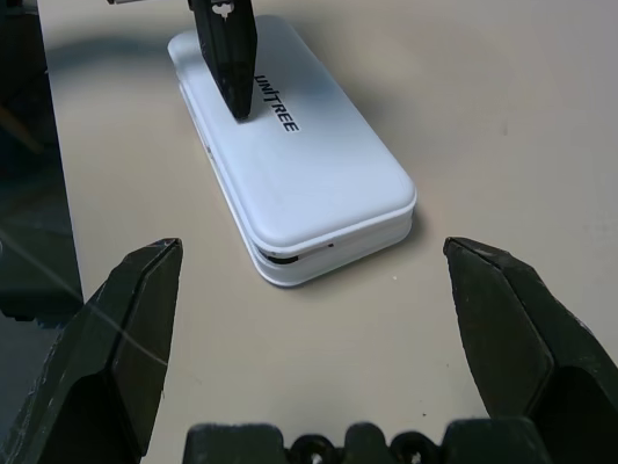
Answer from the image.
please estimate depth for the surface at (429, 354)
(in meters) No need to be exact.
about 0.20 m

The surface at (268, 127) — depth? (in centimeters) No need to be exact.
about 24 cm

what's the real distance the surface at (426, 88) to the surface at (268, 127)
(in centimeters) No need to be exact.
about 12 cm

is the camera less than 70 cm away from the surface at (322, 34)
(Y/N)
Y

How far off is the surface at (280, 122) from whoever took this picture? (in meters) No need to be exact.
about 0.25 m

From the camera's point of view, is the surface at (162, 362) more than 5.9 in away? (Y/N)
N

